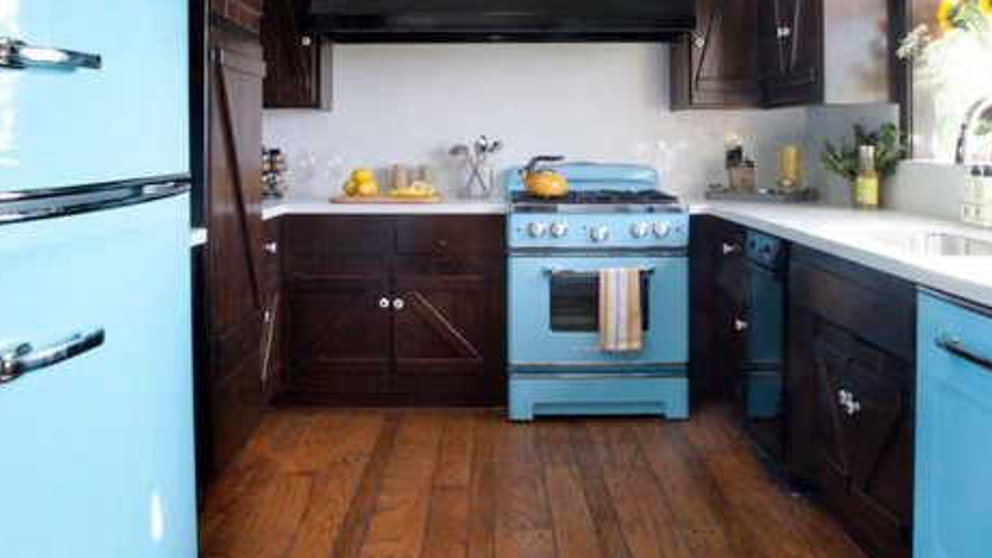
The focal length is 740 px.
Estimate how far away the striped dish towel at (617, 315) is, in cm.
311.7
